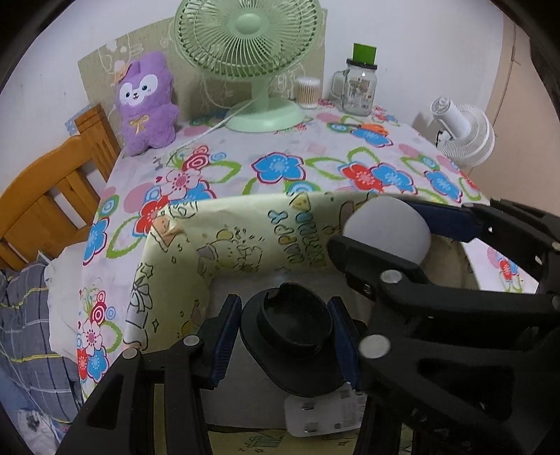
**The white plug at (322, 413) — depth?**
Close to 3.4 inches.

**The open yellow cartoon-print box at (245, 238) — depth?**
Close to 5.6 inches.

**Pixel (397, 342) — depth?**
Close to 1.7 inches.

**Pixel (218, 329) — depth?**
Close to 3.4 inches.

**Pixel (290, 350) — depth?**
Close to 3.7 inches.

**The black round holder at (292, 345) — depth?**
Close to 3.6 inches.

